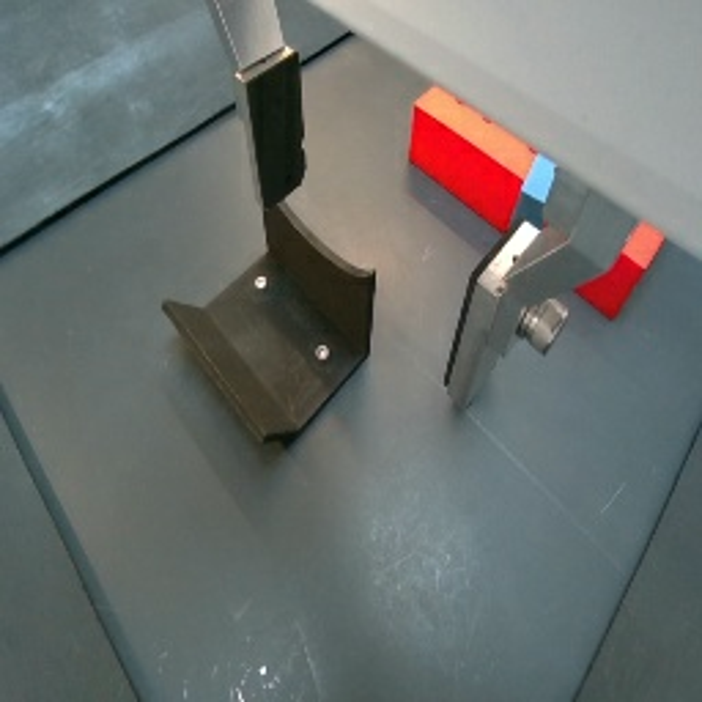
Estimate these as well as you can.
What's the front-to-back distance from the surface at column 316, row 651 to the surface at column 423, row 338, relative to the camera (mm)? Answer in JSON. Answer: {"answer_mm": 100}
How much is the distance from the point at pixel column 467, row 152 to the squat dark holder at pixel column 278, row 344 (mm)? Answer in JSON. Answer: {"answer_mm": 221}
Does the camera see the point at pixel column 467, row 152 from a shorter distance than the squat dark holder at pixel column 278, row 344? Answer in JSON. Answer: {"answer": false}
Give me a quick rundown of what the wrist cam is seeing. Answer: Two metal gripper fingers reach in over a scuffed grey work surface. A dark cradle-like part with two screws sits near the fingers, and red and blue pieces are further back, partly hidden by the gripper. A pale grey surface, out of focus, covers the top right corner.
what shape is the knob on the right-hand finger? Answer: It's a short round cylinder.
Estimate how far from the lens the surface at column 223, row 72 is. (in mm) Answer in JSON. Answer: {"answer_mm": 478}
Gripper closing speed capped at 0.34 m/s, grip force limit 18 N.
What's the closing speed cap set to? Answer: The closing speed is capped at 0.34 m/s.
